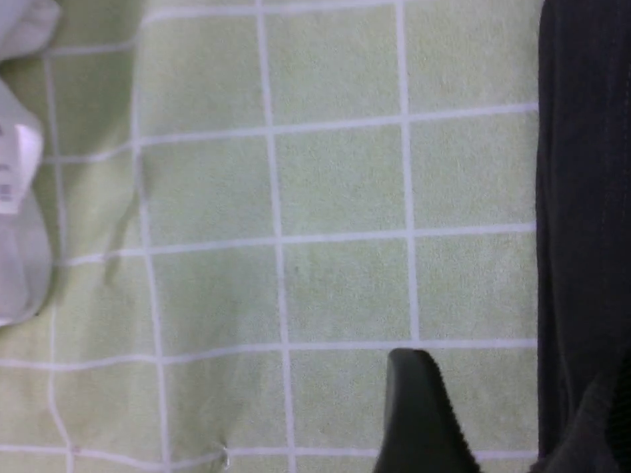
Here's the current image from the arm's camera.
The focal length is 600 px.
Q1. depth from camera for the spot at column 109, row 147
A1. 220 millimeters

Q2. Please report the distance between the lens and the spot at column 478, row 358.
A2. 214 millimeters

Q3. I want to know how far the spot at column 395, row 287 is from the camera.
A3. 215 millimeters

